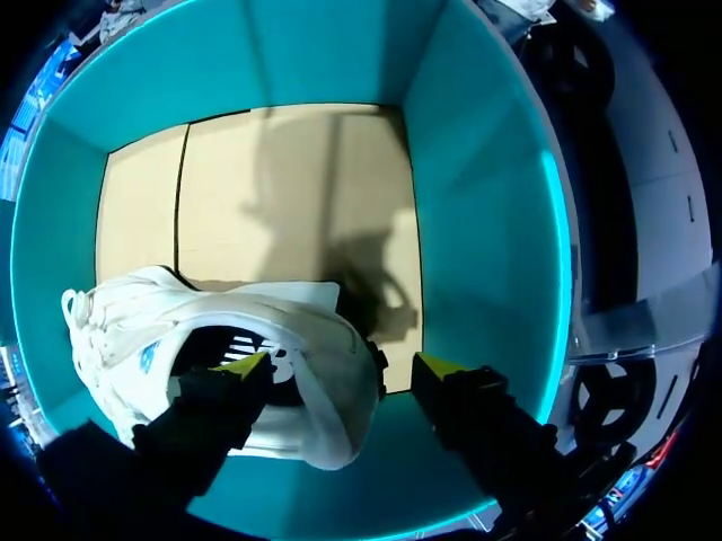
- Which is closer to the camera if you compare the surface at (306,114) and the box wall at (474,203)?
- The box wall at (474,203)
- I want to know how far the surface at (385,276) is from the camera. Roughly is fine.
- 0.19 m
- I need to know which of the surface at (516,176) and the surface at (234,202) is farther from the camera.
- The surface at (234,202)
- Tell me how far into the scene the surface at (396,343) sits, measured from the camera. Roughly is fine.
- 0.19 m
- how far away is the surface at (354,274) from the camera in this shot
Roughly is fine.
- 0.19 m
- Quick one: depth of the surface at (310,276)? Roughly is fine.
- 0.19 m
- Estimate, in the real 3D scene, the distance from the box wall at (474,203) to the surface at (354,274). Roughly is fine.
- 0.11 m
